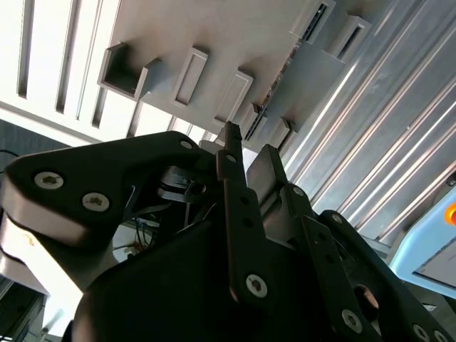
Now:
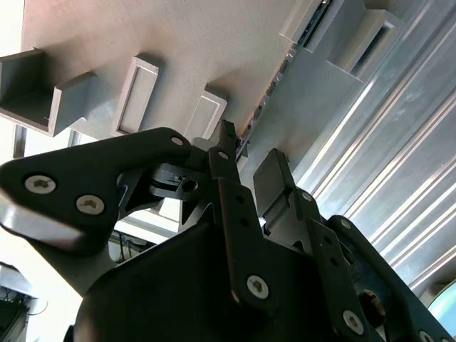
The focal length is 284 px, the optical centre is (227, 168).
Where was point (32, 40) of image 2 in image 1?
[120, 37]
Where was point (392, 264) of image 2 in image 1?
[374, 210]
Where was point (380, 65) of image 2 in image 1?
[359, 52]
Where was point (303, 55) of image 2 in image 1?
[306, 46]
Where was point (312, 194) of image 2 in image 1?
[312, 150]
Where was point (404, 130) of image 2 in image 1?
[378, 100]
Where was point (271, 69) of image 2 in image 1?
[284, 55]
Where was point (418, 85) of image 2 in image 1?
[387, 67]
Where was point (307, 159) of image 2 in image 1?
[308, 123]
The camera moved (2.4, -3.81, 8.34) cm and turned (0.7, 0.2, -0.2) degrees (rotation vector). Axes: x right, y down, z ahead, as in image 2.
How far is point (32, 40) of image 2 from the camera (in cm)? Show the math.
Match in image 1: (120, 37)
Lens distortion: small
Corrected for the turn = (120, 37) rotated by (-0.7, -0.2, 0.2) degrees = (120, 41)
Parallax in x = 120 − 32 = 88 px
Pixels from centre = 120 − 227 = -107 px
Depth = (focal length × move right − pixels from centre × move ahead) / parallax = (284 × 2.4 − (-107) × 8.34) / 88 = (681.6 − (-892.38)) / 88 = 1573.98 / 88 = 17.9 cm
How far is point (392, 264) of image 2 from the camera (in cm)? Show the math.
Match in image 1: (374, 210)
Lens distortion: small
Corrected for the turn = (374, 210) rotated by (-0.7, -0.2, 0.2) degrees = (373, 214)
Parallax in y = 214 − 264 = -50 px
Pixels from centre = 214 − 168 = 46 px
Depth = (focal length × move down − pixels from centre × move ahead) / parallax = (284 × (-3.81) − 46 × 8.34) / (-50) = (-1082.04 − 383.64) / (-50) = -1465.68 / (-50) = 29.3 cm
